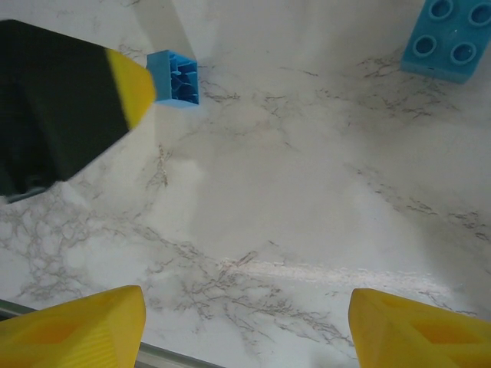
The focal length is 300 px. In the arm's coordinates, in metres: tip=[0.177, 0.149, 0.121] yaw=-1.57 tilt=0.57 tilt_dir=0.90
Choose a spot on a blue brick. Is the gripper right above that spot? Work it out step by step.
Blue brick: pixel (449, 40)
Going straight down, the gripper lands at: (327, 230)
Gap right in the picture ≈ 0.058 m
Gap up in the picture ≈ 0.098 m
Picture right, in the arm's axes = (cos(yaw), sin(yaw)) = (cos(-1.57), sin(-1.57)) = (0.001, -1.000)
Picture up, in the arm's axes = (-sin(yaw), cos(yaw)) = (1.000, 0.001)
Move = gap right × picture right + gap up × picture up = 0.058 × (0.001, -1.000) + 0.098 × (1.000, 0.001) = (0.098, -0.058) m
Goal = tip + move = (0.177, 0.149) + (0.098, -0.058) = (0.275, 0.091) m
Distance to move = √(0.098² + (-0.058)²) = 0.114 m
Lined up (within 0.02 m)? 0.114 ≥ 0.02, so no
